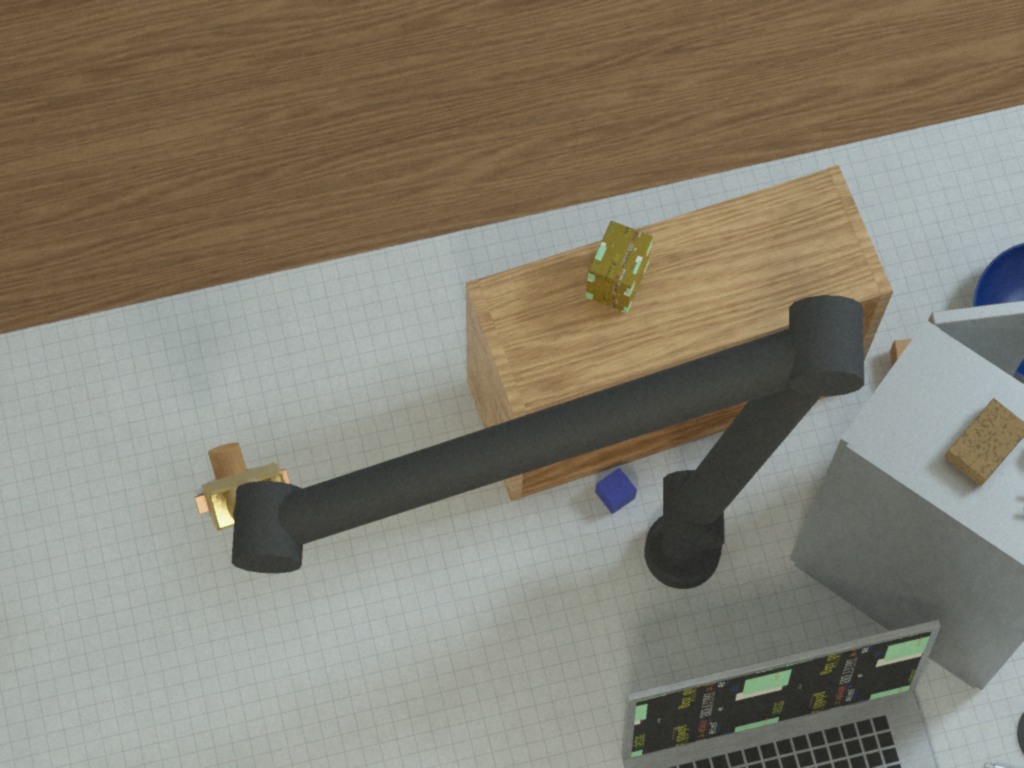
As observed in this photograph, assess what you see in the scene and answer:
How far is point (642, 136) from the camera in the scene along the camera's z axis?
13.363ft

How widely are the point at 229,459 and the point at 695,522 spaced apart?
0.51 metres

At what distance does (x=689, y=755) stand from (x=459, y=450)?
2.144ft

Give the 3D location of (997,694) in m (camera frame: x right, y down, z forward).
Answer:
(0.557, 0.356, 2.820)

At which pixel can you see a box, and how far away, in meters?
(618, 266), 2.578 meters

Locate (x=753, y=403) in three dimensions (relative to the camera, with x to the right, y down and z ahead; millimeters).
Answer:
(234, 19, 2376)

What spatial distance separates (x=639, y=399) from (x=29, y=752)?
3.096ft

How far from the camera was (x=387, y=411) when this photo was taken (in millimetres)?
2929

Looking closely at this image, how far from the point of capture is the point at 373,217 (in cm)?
401.7

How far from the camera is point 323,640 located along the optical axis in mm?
2833

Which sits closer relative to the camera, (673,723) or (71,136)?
(673,723)

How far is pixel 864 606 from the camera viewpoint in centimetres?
283.0

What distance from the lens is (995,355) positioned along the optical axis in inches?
103.26

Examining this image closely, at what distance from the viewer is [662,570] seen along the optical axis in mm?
2830

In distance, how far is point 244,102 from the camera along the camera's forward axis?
408.6cm

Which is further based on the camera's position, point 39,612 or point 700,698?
point 39,612

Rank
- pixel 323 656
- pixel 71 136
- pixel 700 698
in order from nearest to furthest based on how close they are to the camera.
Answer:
pixel 700 698 < pixel 323 656 < pixel 71 136

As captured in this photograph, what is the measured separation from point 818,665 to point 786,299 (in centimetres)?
39.5
